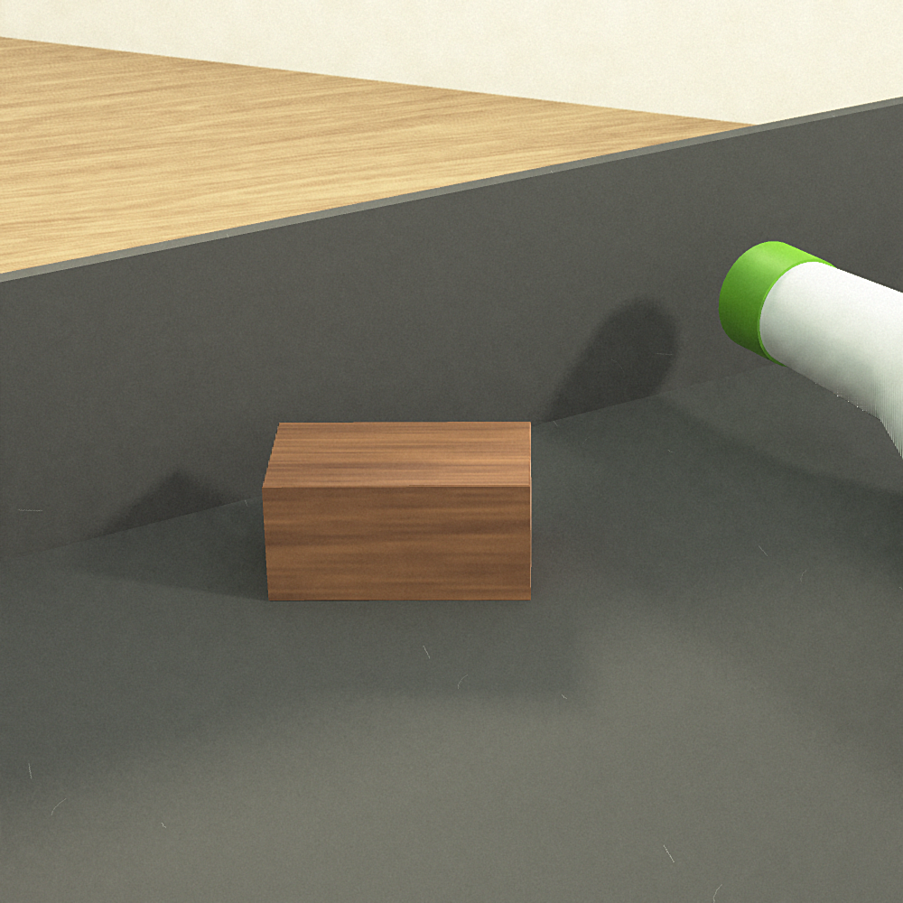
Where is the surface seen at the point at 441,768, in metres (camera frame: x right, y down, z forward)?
(-0.002, 0.066, 0.480)

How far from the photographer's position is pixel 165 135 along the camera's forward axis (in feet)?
10.977

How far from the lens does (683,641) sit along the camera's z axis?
0.527 m

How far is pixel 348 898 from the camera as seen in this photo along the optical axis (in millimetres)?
438

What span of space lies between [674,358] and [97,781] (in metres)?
0.246

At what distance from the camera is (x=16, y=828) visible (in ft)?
1.517

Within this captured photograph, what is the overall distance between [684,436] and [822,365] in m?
0.060

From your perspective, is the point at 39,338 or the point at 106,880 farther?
the point at 39,338

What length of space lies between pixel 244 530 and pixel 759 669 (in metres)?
0.143

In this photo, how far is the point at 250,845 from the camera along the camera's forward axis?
45.5 centimetres

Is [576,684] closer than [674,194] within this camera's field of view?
Yes

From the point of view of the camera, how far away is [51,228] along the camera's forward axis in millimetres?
2971

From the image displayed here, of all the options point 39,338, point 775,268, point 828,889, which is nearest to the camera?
point 828,889

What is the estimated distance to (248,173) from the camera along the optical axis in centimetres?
316.8

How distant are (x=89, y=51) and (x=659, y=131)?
1044 millimetres

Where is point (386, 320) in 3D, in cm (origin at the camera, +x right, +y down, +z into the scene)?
(-1.7, -3.4, 60.5)

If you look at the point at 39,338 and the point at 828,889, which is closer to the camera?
the point at 828,889

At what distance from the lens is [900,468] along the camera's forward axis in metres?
0.611

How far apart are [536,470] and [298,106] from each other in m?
2.921

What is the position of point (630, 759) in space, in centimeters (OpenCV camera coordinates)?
(3.7, 6.4, 48.1)

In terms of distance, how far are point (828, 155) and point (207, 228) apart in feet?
7.673

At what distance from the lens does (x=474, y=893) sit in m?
0.439

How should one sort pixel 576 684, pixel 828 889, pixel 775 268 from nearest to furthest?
pixel 828 889, pixel 576 684, pixel 775 268
